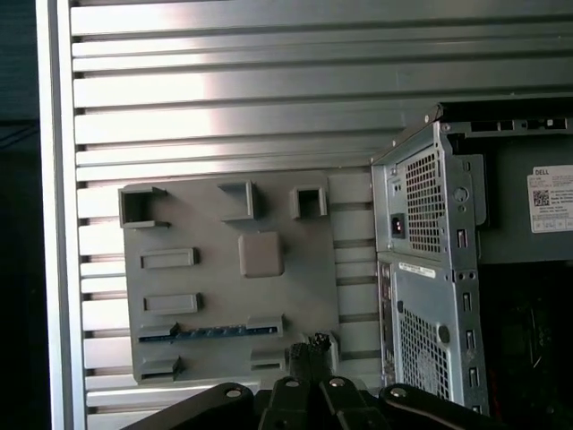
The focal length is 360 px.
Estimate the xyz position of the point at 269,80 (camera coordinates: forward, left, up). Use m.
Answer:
(0.384, 0.017, 0.152)

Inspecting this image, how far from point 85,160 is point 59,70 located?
105mm

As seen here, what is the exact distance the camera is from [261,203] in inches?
14.72

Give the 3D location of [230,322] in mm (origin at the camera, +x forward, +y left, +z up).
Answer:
(369, 57, -106)

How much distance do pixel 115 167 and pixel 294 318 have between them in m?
0.25

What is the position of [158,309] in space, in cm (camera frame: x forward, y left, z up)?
(35.9, 12.8, -9.1)

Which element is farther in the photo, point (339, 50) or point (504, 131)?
point (339, 50)

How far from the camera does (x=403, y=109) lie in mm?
386

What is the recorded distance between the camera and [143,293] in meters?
0.37

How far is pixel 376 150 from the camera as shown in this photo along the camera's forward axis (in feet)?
1.26

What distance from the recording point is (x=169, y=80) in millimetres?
383

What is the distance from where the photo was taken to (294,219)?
1.226 ft

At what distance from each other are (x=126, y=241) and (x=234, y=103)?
186 millimetres

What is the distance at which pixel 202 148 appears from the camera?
38.1 centimetres

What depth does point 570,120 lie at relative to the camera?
8.61 inches

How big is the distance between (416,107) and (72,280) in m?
0.42

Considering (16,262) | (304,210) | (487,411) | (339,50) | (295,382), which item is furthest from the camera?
(16,262)

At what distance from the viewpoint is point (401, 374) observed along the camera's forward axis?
0.31 metres

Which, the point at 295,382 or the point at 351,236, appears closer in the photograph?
the point at 295,382

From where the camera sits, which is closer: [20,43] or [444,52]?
[444,52]

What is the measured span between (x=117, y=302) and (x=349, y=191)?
27.4 centimetres

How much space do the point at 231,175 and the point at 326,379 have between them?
29.4cm

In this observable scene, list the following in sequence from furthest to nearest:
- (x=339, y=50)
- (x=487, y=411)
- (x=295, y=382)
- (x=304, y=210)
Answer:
(x=339, y=50), (x=304, y=210), (x=487, y=411), (x=295, y=382)
